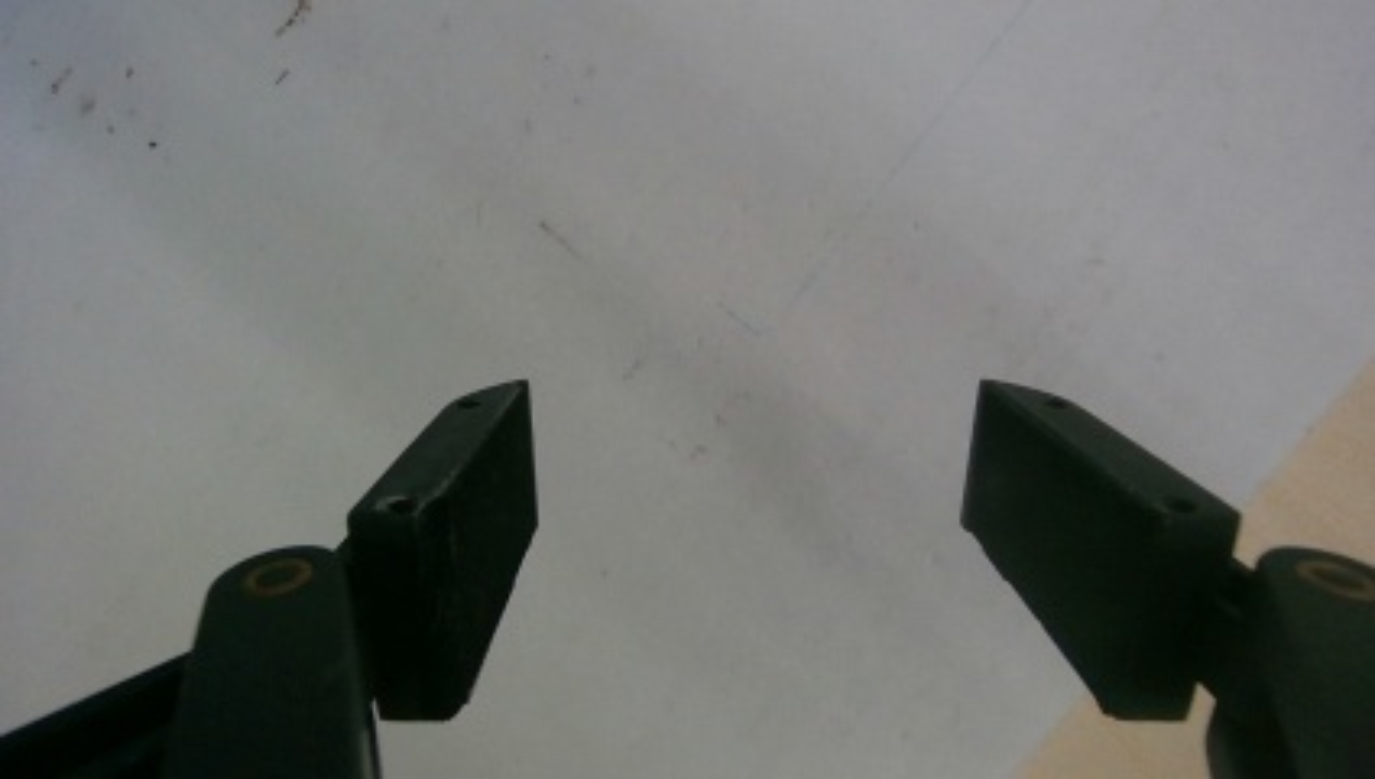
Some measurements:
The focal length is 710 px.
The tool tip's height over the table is 2.8 inches.
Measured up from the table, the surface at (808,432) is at 0.0 inches.
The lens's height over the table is 7.2 inches.
